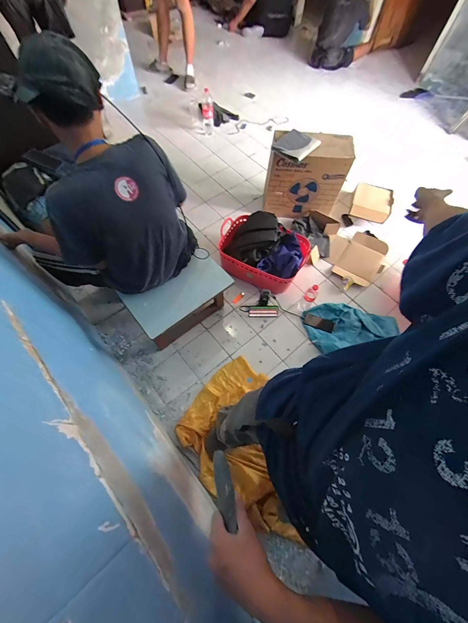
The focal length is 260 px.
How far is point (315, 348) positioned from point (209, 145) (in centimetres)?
186.1

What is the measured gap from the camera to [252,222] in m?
1.53

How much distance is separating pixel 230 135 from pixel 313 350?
6.465 feet

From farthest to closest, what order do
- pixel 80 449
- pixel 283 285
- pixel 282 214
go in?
pixel 282 214 > pixel 283 285 > pixel 80 449

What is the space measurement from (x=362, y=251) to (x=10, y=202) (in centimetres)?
201.7

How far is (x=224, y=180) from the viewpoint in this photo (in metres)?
2.03

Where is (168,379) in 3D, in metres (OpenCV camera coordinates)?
(-0.334, 0.350, 1.337)

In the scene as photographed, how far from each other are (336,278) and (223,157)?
135.8 centimetres

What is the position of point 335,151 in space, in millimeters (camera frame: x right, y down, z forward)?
(577, -913, 1490)

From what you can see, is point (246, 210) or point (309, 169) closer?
point (309, 169)

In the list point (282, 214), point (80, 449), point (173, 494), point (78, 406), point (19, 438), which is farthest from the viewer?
point (282, 214)

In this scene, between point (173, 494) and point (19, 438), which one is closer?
point (19, 438)

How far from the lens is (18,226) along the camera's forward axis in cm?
121.4

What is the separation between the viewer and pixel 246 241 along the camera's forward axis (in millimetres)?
1516

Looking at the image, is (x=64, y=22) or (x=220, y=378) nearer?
(x=220, y=378)

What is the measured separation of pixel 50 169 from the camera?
4.143 ft

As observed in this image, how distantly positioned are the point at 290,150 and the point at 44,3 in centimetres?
160.6

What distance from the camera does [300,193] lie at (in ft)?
5.56

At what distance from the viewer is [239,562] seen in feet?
1.04

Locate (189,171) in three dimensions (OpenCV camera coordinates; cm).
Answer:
(-34.1, -107.9, 201.9)

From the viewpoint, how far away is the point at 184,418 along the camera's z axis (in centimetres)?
123.0

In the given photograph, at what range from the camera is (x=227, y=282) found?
3.926 feet

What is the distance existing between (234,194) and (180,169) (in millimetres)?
468
